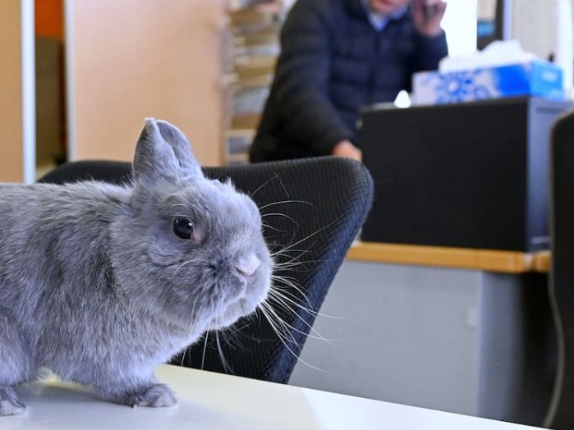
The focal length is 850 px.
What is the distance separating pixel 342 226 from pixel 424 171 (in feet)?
3.26

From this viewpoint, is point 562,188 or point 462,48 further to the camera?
point 462,48

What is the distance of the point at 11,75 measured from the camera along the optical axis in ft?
7.31

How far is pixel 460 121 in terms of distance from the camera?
5.69 feet

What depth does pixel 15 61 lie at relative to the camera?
2.22 metres

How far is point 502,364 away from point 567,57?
721 millimetres

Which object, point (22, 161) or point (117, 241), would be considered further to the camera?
point (22, 161)

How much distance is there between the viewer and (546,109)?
1.70 metres

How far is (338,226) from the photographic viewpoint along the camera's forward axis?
84cm

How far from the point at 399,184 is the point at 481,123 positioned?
22cm

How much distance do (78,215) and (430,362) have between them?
48.0 inches

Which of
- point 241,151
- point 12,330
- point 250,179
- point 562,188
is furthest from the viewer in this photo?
point 241,151

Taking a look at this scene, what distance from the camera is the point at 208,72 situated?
2.93 m

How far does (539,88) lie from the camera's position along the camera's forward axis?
176cm

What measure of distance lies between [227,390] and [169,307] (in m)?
0.13

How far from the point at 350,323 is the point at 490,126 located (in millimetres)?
511

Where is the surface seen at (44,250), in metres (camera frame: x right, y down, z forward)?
(-0.18, 0.03, 0.61)

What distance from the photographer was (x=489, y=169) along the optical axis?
5.61 ft

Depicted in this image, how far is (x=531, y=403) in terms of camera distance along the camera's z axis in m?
1.80

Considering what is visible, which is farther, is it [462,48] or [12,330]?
[462,48]

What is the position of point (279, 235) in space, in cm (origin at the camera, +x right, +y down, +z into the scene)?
(-1, 2, 88)

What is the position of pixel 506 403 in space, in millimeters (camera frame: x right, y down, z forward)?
(437, 377, 1725)

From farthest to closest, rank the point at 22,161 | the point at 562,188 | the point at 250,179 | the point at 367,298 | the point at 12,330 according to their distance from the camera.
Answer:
1. the point at 22,161
2. the point at 367,298
3. the point at 562,188
4. the point at 250,179
5. the point at 12,330
